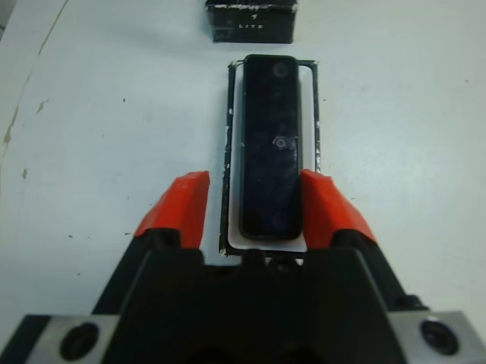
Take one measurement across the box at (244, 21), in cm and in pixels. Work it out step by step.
Actual size ≈ 5.1 cm
Opposite edges: (209, 21), (294, 21)
Size in the image = 294 - 209 = 85 px
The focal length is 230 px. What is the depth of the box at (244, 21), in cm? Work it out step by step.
Depth = focal length × actual size / size in the image = 230 × 5.1 / 85 = 13.8 cm
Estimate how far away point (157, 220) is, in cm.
7.8
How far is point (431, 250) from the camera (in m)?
0.13
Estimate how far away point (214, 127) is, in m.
0.14
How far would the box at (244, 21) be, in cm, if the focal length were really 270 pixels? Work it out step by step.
Depth = focal length × actual size / size in the image = 270 × 5.1 / 85 = 16.2 cm
